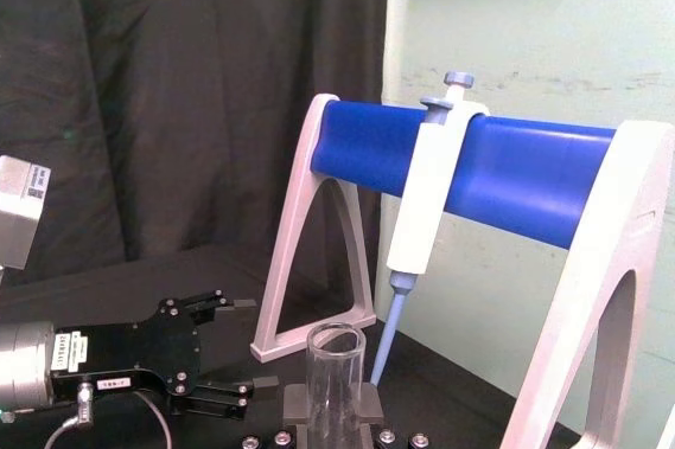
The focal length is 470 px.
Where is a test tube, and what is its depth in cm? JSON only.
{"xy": [336, 344], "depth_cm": 14.6}
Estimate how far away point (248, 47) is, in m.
0.728
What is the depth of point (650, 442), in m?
0.631
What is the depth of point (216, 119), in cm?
74.0
